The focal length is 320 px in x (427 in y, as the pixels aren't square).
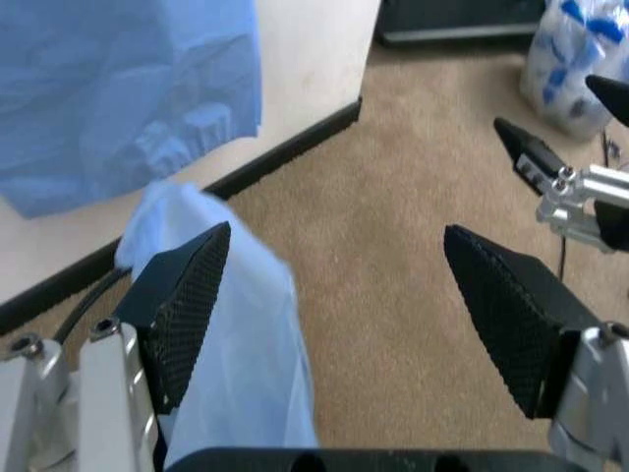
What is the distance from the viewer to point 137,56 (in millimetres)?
351

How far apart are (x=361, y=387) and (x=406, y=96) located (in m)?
0.632

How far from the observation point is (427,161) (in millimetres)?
802

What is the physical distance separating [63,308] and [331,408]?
0.467 m

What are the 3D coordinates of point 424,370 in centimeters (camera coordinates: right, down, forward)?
(20.0, 17.7, 57.0)

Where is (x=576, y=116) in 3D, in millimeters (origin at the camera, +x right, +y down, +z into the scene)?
(725, -250, 872)

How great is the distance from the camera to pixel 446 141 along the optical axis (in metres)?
0.843

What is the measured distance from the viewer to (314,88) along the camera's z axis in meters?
0.661

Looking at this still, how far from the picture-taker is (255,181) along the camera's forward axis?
70.0 cm

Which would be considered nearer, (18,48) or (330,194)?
(18,48)

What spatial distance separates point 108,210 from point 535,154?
21.99 inches

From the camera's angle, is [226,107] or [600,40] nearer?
[226,107]

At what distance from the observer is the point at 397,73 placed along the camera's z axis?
3.086 feet

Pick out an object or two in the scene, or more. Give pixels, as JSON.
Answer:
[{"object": "bag", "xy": [236, 343]}]

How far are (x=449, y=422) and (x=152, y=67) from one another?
0.588m

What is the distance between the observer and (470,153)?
2.729ft

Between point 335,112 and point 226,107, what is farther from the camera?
point 335,112

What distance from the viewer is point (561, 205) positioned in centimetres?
22.2
